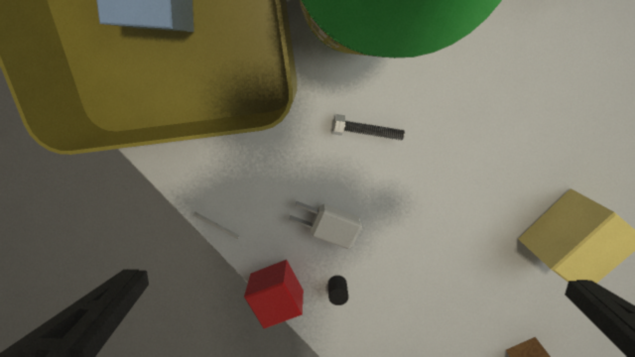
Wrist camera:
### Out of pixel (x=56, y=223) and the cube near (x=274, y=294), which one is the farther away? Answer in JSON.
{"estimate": "pixel (x=56, y=223)"}

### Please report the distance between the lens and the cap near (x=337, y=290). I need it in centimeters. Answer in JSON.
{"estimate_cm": 28.2}

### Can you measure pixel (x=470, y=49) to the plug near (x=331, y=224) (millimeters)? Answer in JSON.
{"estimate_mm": 153}

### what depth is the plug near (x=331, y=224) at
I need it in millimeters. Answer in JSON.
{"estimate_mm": 266}

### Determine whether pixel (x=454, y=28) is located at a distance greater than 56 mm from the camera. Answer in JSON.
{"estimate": true}

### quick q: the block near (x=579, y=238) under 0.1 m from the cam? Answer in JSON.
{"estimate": false}

